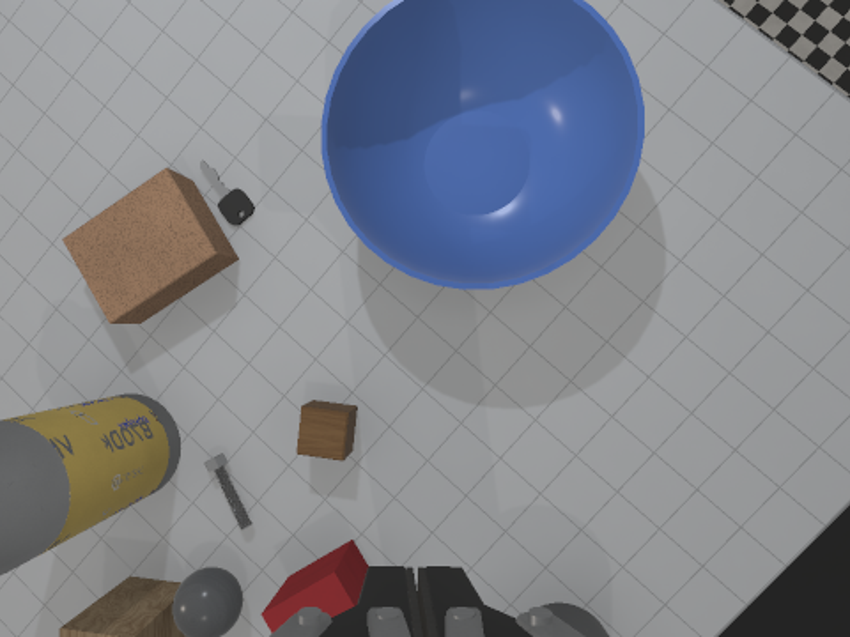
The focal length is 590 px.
**how far to the bolt from the fingertips
(in mm) No need to be exact.**
243 mm

**Estimate the straight-line distance from the gripper tips to the block at <326, 430>. (in mm) No need to be exact.**
194 mm

**Should the end effector go left or right so it's aligned with the box at <149, 248>?**
Left

